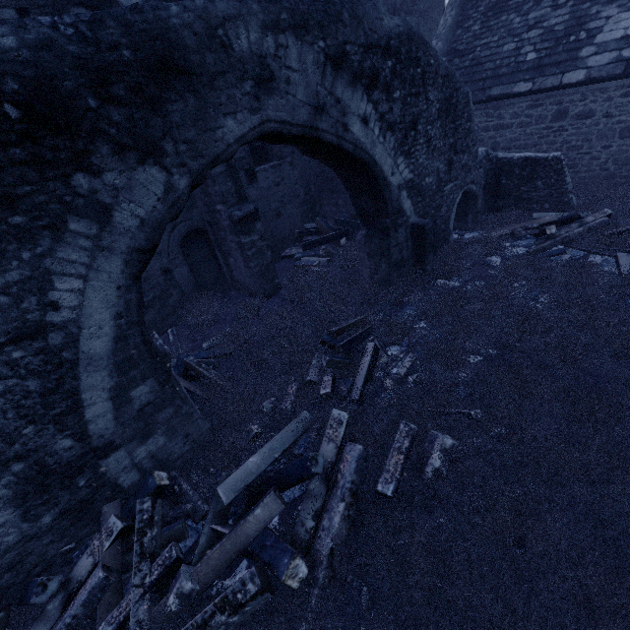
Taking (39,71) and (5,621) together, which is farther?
(5,621)

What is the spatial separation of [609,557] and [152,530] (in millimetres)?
4220

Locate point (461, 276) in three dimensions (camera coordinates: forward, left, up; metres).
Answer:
(6.74, -3.13, 0.83)

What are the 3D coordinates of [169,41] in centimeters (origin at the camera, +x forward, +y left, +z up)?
(278, 128, 241)

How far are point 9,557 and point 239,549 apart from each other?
2.23m

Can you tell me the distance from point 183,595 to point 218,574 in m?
0.34

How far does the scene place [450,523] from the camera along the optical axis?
299cm

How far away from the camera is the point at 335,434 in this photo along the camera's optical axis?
12.4 feet

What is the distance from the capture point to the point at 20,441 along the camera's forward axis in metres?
2.87

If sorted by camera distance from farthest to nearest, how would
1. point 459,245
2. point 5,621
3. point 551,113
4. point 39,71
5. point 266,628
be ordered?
point 551,113, point 459,245, point 5,621, point 266,628, point 39,71

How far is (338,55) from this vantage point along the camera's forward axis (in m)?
3.96

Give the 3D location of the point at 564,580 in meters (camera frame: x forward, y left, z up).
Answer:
(2.49, -1.97, -2.10)

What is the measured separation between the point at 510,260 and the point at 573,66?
6.12 m

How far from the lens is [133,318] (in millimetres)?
3262

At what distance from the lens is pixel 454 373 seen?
4.41 metres

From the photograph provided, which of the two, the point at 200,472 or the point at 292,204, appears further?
the point at 292,204

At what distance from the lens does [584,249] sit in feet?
21.7

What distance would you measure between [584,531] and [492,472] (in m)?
0.77

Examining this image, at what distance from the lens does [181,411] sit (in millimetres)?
3969

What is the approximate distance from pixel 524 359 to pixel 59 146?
5.57 metres

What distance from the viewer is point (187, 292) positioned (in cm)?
791

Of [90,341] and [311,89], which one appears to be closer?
[90,341]

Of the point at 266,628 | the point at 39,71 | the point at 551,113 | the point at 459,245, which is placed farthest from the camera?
the point at 551,113
